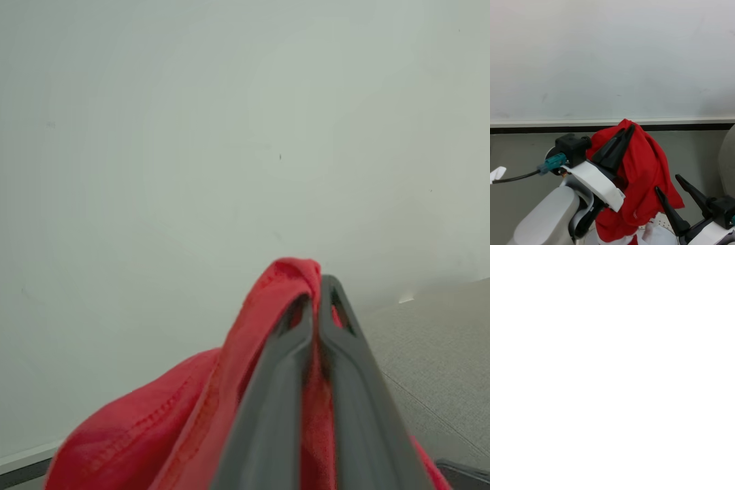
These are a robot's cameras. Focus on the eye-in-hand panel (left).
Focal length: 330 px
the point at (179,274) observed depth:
25 in.
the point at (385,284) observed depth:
37 in.
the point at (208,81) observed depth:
22 in.
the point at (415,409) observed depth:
17 in.
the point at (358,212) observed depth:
32 in.
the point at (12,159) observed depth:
19 in.
